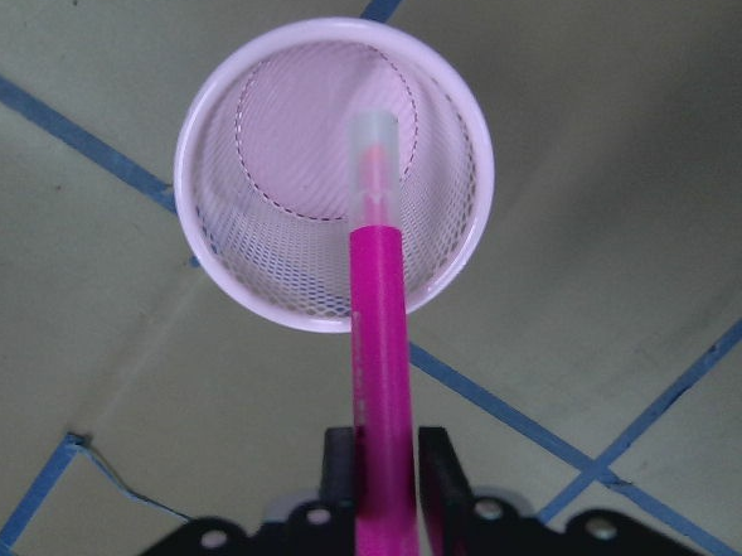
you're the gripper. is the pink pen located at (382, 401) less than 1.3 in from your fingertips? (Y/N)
Y.
